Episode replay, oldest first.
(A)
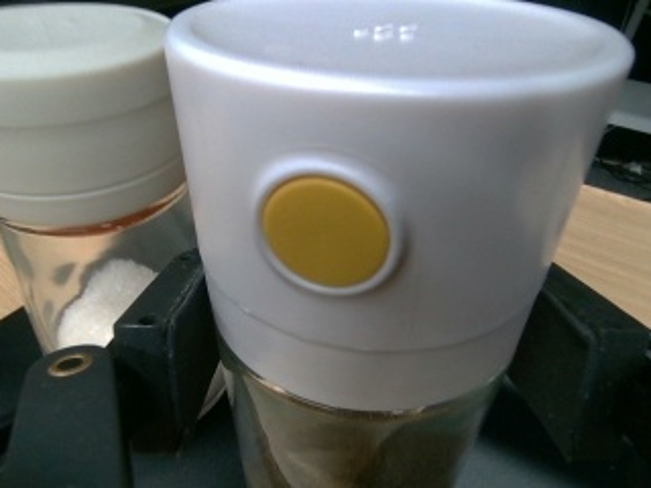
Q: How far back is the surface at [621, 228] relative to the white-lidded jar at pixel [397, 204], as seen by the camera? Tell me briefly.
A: by 27.3 centimetres
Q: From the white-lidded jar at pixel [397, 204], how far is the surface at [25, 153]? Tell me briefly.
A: Around 8.4 centimetres, point to point.
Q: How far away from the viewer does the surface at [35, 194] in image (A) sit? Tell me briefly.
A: Roughly 9.4 centimetres from the viewpoint.
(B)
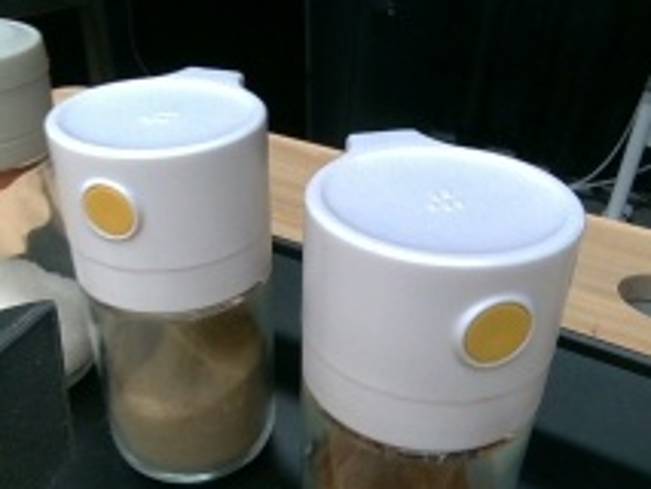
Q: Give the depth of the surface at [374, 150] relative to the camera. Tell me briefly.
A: Around 16.6 centimetres.
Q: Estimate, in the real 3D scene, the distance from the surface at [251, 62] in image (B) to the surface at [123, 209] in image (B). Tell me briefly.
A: They're about 131.3 centimetres apart.
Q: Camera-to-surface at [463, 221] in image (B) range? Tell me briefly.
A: Close to 13.7 centimetres.
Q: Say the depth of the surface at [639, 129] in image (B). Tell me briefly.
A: Estimated at 163.2 centimetres.
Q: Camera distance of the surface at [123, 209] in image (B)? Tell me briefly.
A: Around 16.6 centimetres.
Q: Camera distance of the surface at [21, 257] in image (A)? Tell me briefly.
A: Somewhere near 11.3 centimetres.
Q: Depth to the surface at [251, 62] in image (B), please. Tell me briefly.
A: 142.1 centimetres from the camera.
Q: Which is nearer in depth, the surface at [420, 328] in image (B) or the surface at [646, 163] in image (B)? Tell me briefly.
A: The nearer one is the surface at [420, 328] in image (B).
